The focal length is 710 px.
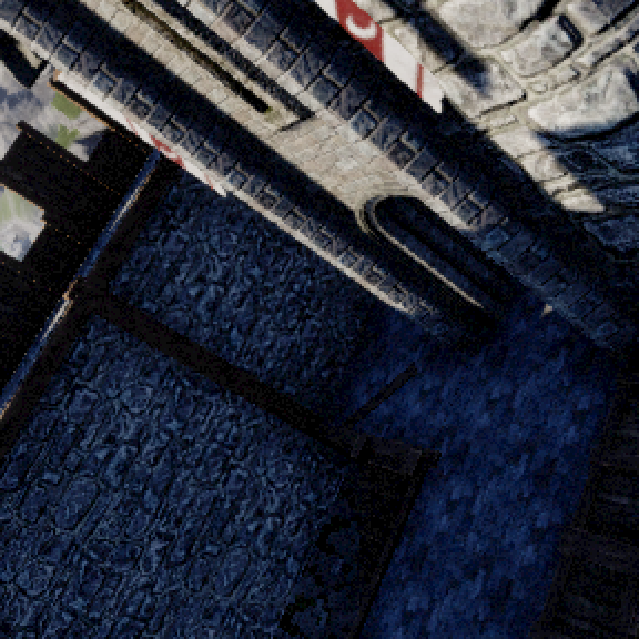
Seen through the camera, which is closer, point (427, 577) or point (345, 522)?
point (427, 577)

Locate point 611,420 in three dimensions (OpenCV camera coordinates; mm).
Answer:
(3371, 1148, 8254)

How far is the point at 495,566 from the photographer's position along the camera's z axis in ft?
28.1

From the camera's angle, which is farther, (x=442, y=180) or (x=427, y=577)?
(x=427, y=577)

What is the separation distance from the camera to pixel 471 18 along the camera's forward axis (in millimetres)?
5447

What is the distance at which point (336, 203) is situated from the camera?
9.54m

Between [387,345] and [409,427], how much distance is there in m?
2.10

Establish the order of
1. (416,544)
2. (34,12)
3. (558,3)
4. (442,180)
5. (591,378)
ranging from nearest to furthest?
(558,3) < (442,180) < (34,12) < (591,378) < (416,544)

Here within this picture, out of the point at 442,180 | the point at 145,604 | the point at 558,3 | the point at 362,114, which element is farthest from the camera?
the point at 145,604

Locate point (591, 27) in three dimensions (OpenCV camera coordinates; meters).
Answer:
(2.04, -2.19, 5.21)

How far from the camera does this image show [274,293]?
12854 mm

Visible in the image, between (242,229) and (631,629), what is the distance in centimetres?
843

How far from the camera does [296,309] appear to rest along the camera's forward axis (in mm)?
13079

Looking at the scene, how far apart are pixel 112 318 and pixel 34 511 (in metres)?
3.10

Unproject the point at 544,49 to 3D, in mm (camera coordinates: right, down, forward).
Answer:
(1757, -2110, 5427)

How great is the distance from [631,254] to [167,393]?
7.53 meters

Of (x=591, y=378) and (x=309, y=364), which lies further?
(x=309, y=364)

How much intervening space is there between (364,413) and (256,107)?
6.11 metres

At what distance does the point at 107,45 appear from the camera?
26.7 feet

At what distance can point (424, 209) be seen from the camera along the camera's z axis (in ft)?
33.5

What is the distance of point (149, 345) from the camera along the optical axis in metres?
11.7

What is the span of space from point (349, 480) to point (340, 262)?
17.5 ft

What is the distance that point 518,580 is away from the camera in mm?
8218
